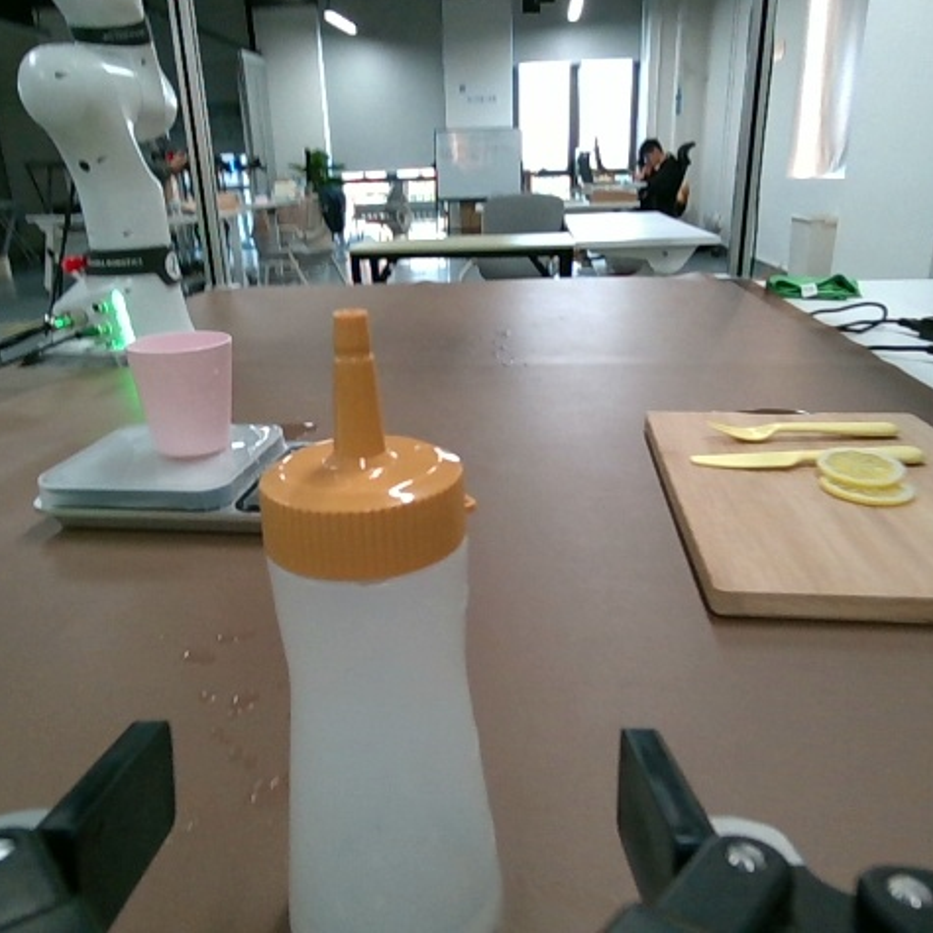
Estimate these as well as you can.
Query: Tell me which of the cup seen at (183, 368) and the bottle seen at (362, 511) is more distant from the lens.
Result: The cup
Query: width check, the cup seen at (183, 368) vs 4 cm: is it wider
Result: Yes
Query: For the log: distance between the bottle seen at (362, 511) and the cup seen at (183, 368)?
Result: Approximately 40.1 cm
